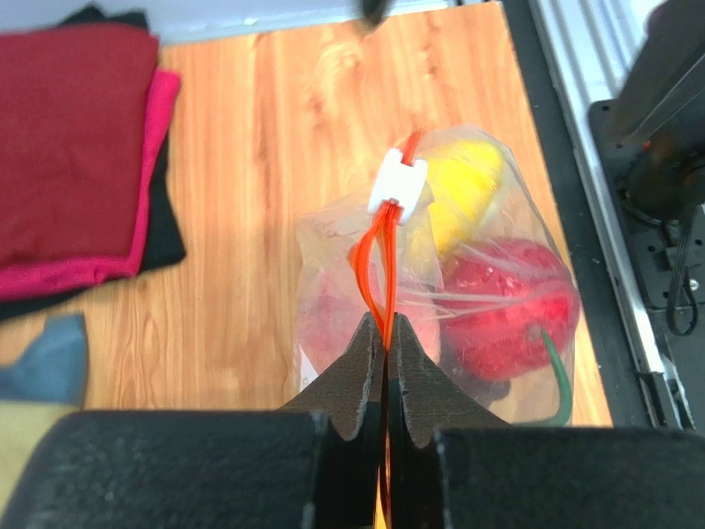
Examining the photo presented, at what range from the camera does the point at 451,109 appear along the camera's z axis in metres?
0.453

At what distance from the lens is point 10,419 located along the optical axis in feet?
1.111

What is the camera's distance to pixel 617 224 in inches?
15.57

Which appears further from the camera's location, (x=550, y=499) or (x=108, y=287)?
(x=108, y=287)

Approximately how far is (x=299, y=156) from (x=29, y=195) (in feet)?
0.746

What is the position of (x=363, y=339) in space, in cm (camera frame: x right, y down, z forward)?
(0.3, 1.9, 11.8)

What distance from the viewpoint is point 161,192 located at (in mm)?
446

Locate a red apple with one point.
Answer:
(503, 319)

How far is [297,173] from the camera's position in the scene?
1.471 feet

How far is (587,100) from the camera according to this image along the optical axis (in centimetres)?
44.1

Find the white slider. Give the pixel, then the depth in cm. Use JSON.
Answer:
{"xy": [399, 186], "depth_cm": 10.3}

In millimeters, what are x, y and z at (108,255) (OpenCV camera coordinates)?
(-196, -7, 398)

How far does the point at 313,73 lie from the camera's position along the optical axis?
0.484m

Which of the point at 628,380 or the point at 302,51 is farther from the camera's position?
the point at 302,51

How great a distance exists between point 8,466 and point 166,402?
10.3 cm

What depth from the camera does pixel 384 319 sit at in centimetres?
12.8

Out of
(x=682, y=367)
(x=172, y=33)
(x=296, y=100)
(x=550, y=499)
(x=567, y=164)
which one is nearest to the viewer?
(x=550, y=499)

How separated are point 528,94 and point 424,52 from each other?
0.113 meters

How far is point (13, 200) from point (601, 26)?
1.868 feet
